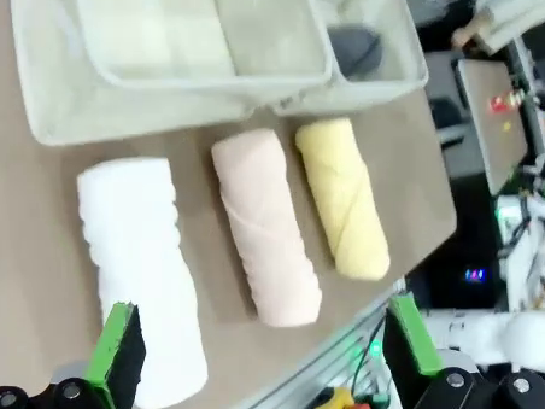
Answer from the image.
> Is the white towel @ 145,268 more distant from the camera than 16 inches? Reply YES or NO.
NO
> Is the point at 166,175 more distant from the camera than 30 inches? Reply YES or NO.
NO
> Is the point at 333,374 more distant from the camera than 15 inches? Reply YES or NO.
YES
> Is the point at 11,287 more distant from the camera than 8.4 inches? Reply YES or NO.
YES
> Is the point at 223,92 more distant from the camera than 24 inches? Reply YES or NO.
NO
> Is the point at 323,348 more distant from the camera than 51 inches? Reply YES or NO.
NO
